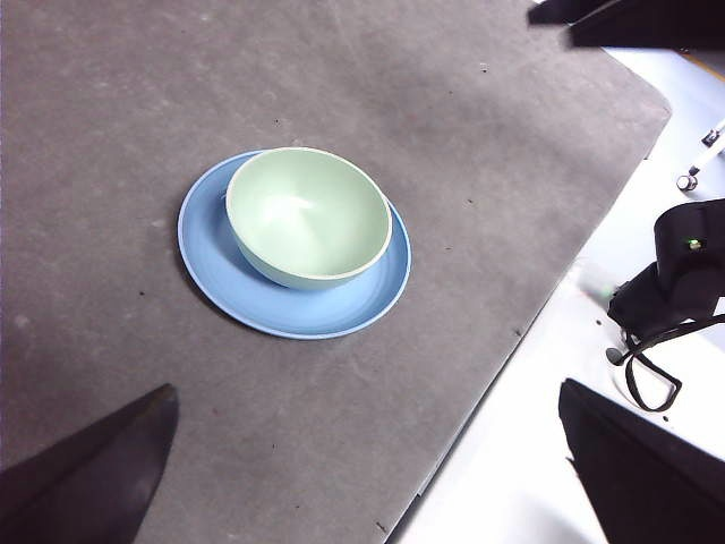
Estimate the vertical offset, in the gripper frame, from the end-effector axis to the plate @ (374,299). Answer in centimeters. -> 10.9 centimeters down
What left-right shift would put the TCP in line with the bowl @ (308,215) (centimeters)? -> 5.9 centimeters left
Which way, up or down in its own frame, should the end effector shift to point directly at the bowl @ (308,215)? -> down
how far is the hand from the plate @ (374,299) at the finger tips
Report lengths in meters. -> 0.326 meters
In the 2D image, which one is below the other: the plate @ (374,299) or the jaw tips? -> the jaw tips
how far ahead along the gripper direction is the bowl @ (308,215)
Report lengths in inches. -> 14.1 inches
